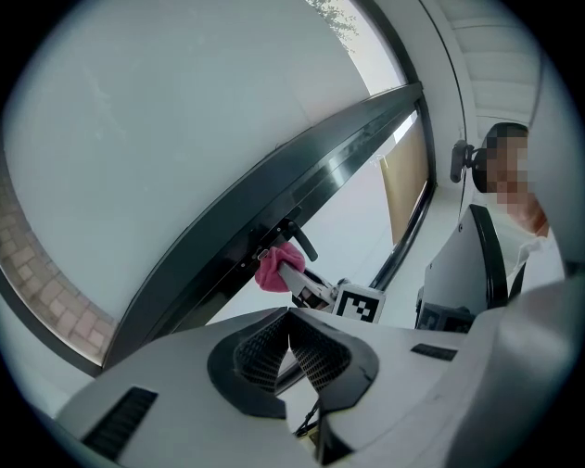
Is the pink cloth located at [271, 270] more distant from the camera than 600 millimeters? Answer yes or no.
no
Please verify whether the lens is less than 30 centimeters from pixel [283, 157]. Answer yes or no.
yes
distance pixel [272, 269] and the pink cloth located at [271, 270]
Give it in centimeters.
approximately 0.3 centimeters
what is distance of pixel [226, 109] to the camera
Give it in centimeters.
approximately 22.2 centimeters
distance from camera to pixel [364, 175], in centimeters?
approximately 51.1 centimeters
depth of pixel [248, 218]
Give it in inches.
approximately 9.8 inches
